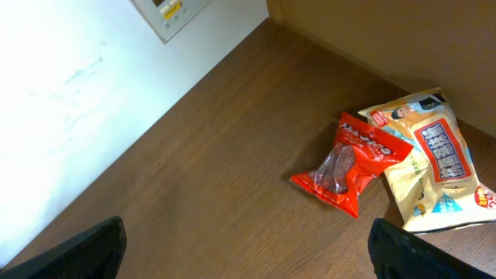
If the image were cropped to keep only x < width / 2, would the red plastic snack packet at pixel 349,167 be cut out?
yes
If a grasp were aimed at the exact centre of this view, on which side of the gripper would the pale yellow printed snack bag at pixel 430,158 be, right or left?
right
